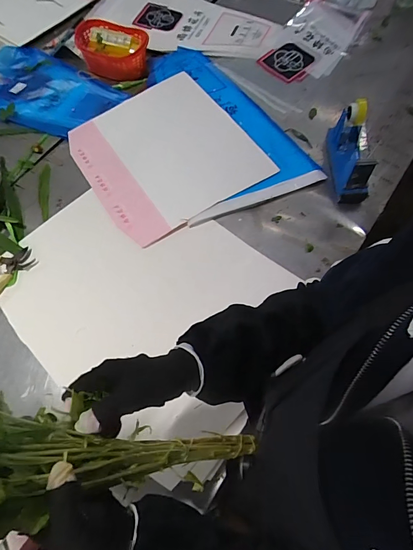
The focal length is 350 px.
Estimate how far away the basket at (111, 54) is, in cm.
100.4
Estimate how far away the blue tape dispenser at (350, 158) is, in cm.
77.5
